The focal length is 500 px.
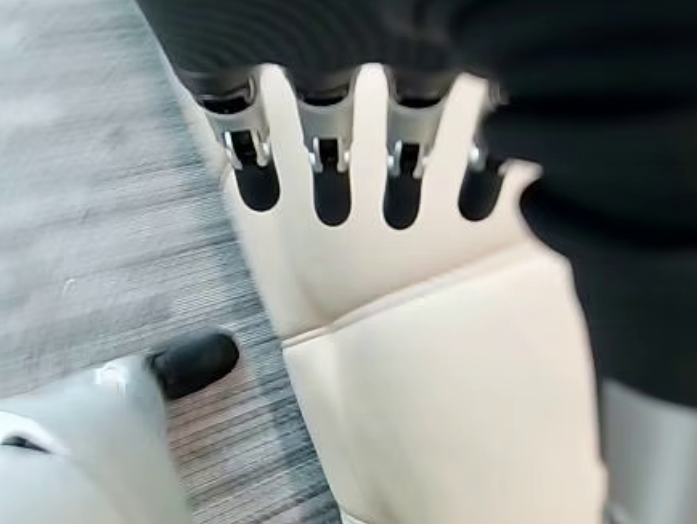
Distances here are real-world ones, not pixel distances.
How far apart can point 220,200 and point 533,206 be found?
0.650 meters

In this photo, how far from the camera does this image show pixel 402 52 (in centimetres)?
8.5

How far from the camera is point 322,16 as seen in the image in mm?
80

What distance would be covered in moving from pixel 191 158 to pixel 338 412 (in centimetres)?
40.4

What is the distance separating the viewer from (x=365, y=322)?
34.8 cm

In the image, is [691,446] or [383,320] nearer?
[691,446]

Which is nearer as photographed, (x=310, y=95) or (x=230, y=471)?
(x=310, y=95)

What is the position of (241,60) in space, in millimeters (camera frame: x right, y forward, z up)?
(-18, 95, 35)

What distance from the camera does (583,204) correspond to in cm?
5.8

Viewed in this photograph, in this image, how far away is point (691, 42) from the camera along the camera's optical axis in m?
0.045

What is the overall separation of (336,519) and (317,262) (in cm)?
40.3

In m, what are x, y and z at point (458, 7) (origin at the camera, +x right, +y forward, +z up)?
(0.014, 0.063, 0.031)

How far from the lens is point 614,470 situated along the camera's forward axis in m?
0.067

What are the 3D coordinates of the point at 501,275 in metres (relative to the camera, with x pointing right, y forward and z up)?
(0.089, 0.282, -0.008)

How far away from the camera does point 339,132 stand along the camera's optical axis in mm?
171

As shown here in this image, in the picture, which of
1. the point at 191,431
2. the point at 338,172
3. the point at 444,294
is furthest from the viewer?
the point at 191,431

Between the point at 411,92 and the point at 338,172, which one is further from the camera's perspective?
the point at 338,172

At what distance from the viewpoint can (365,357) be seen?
1.187ft

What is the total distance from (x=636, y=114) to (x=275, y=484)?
0.650 meters

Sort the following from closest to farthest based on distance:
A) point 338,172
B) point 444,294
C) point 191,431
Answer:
point 338,172
point 444,294
point 191,431

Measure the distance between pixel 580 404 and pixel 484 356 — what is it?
0.060m

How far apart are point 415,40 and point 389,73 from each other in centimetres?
5.0

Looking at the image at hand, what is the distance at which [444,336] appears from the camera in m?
0.292
